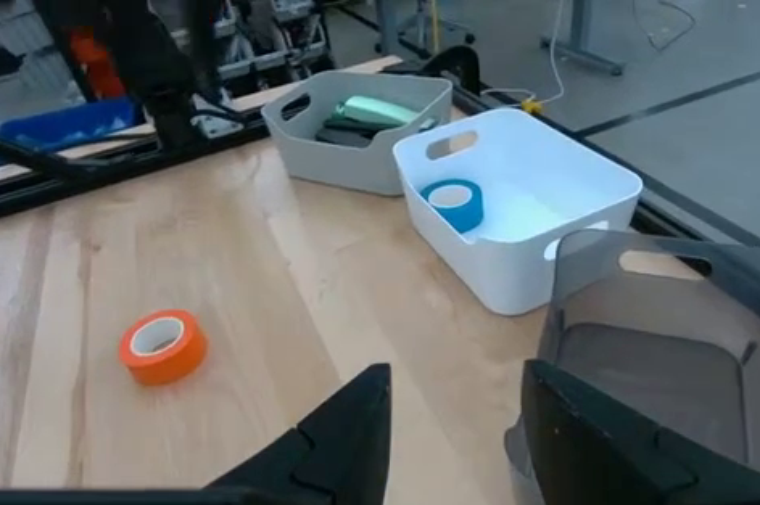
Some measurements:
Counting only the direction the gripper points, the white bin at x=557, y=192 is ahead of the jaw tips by 40 centimetres.
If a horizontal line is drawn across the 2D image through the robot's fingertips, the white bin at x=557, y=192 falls above it.
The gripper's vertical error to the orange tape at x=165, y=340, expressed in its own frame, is 14 centimetres down.
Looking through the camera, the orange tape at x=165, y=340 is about 43 centimetres away.
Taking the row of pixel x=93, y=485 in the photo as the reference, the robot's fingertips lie above it.
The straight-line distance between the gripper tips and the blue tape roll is 41 centimetres.
